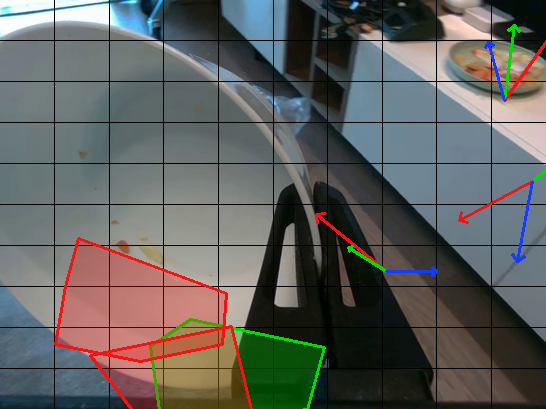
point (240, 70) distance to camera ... 159.0 cm
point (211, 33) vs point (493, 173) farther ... point (211, 33)
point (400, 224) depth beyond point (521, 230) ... 35.3 cm
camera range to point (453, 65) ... 72.5 cm
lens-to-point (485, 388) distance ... 71.4 cm
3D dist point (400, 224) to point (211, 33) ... 138.3 cm
